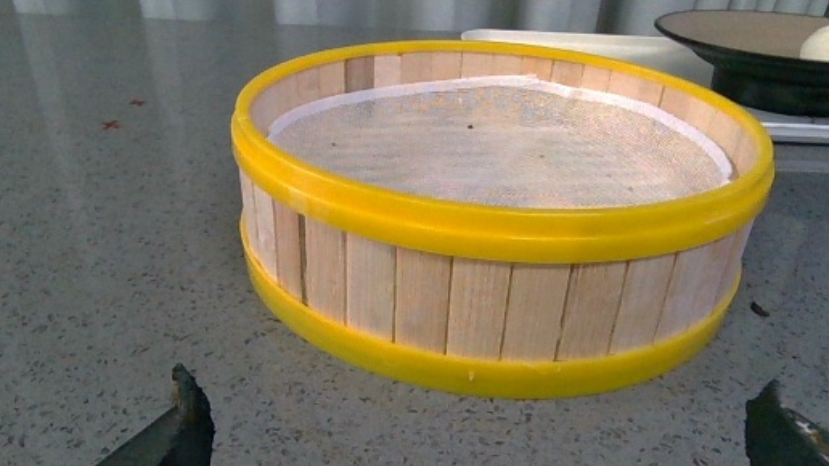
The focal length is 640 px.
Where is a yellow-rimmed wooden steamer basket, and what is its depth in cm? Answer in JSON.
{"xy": [445, 294], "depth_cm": 19.3}
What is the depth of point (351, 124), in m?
0.34
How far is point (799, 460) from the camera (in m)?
0.09
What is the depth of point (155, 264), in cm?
27.0
